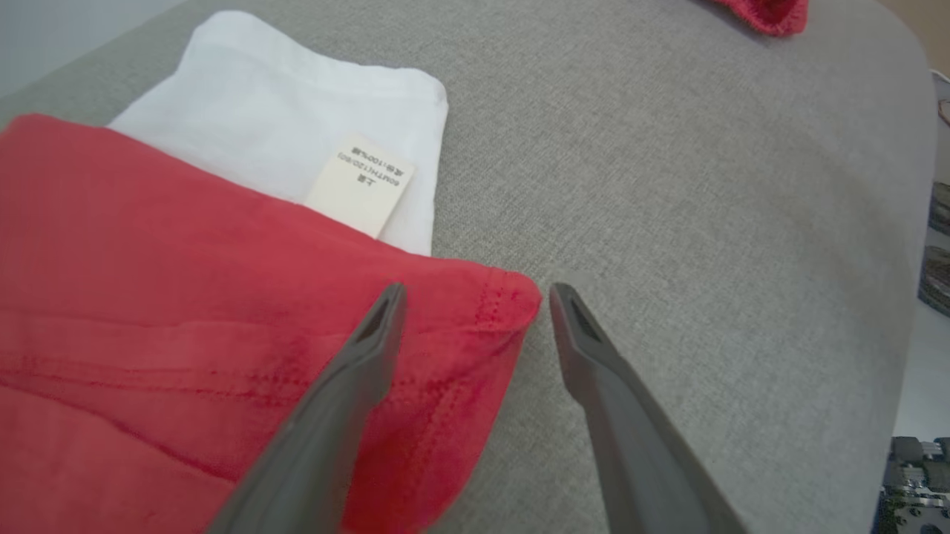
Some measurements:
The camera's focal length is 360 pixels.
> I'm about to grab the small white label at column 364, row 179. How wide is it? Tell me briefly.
The small white label at column 364, row 179: about 2.8 cm.
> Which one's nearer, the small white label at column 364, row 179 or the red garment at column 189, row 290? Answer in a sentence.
The red garment is nearer the lens.
